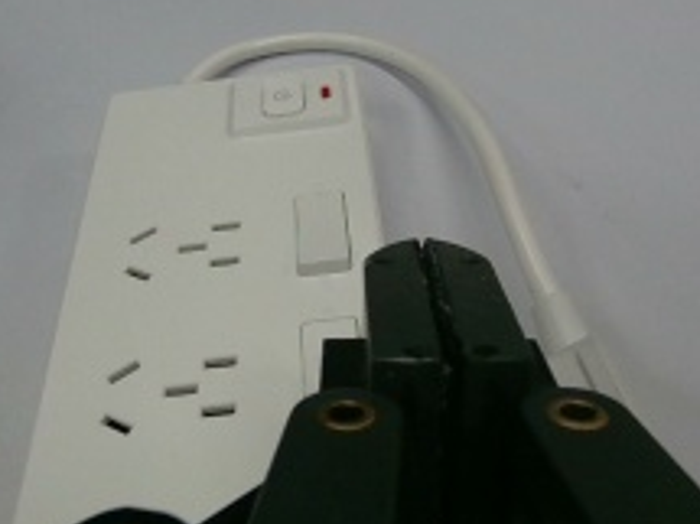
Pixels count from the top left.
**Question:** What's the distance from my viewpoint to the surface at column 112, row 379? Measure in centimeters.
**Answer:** About 16.6 centimeters.

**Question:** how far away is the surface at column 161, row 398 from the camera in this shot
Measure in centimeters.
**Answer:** 16.1 centimeters or so.

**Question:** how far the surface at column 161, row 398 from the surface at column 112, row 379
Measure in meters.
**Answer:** ~0.014 meters

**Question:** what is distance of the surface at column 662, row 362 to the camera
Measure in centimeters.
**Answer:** About 18.2 centimeters from the camera.

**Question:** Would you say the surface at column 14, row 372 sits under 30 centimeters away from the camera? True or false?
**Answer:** True.

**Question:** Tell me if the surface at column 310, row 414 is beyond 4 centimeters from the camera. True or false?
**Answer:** True.

